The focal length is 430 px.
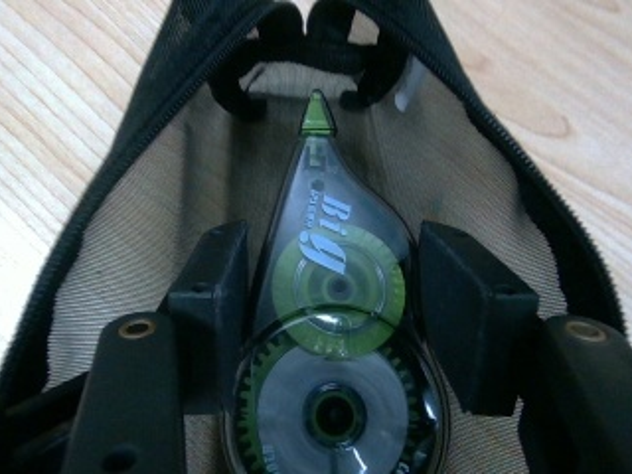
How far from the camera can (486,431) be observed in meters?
0.140

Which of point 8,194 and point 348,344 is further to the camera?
point 8,194

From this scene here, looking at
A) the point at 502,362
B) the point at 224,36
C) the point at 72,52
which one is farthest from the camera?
the point at 72,52

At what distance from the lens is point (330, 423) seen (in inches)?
2.97

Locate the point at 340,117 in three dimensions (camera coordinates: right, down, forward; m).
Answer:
(0.009, -0.047, 0.168)

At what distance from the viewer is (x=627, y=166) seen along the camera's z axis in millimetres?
173

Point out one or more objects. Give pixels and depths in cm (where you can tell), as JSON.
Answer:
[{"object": "open pouch", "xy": [117, 198]}, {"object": "correction tape dispenser", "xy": [326, 287], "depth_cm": 8.2}, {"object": "correction-tape dispenser", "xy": [326, 326], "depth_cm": 7.9}]

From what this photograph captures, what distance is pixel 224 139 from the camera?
0.531 feet

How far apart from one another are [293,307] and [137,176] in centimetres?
10.4

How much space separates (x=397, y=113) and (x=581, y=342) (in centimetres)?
12.2

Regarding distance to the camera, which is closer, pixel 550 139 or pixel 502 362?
pixel 502 362

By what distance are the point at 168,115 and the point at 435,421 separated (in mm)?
78

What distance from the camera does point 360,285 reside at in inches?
3.25

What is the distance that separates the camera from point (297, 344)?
7.8cm

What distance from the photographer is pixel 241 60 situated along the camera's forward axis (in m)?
0.142

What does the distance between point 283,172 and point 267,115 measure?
25mm

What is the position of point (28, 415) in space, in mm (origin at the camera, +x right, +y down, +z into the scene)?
(-41, 26, 59)

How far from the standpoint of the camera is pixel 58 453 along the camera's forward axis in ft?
0.191
